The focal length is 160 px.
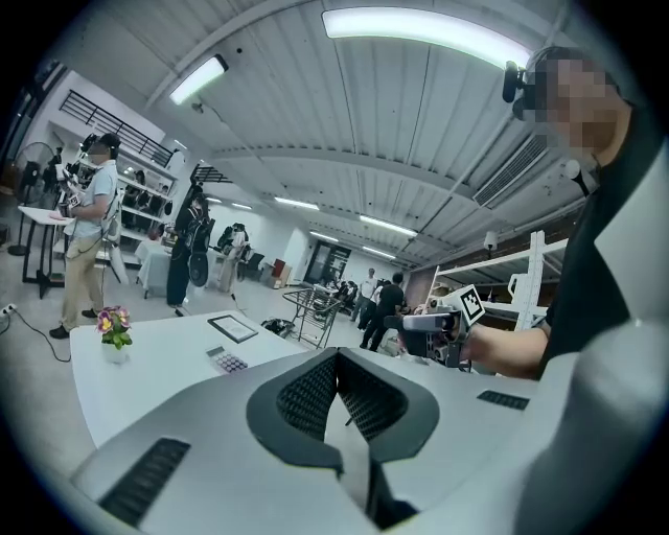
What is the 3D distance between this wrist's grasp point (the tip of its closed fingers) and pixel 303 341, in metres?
2.62

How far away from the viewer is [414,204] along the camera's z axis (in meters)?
2.69

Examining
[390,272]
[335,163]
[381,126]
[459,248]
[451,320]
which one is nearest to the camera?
[451,320]

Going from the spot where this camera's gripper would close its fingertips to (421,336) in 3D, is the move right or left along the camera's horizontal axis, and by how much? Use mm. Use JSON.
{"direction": "right", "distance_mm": 176}

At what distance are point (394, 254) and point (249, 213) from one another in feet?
16.41

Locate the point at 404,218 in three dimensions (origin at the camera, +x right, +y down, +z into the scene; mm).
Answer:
(1602, -1125, 3386)

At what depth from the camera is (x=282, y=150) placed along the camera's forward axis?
2284 millimetres

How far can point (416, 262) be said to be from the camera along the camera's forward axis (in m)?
4.50

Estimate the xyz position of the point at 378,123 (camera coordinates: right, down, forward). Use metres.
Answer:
(0.508, -1.650, 1.400)

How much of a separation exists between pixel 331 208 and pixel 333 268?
5.821ft

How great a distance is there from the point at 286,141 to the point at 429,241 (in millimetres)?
3838

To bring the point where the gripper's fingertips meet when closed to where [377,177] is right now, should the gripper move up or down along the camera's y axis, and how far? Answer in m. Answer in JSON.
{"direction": "up", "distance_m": 1.569}

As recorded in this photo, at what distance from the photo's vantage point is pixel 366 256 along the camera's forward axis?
15.501 ft

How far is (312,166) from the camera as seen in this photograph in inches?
103.80

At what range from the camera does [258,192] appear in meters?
4.49

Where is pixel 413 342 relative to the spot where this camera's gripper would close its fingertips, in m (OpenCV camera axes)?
(0.165, 0.111, 0.196)

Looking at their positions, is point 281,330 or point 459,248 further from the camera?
point 459,248

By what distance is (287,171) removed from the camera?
3044 mm

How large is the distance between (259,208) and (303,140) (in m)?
3.55

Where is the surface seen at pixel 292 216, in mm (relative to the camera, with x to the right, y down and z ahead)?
(-1347, -1616, 4794)

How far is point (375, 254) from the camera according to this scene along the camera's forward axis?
187.59 inches

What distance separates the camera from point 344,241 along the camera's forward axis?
482.2 cm

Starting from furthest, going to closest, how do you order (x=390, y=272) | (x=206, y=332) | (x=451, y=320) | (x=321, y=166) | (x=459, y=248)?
(x=390, y=272), (x=459, y=248), (x=321, y=166), (x=206, y=332), (x=451, y=320)

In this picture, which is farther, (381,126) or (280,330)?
(280,330)

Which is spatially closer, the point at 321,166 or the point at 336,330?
the point at 321,166

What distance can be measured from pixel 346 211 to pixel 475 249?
312.4 cm

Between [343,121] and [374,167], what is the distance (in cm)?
73.7
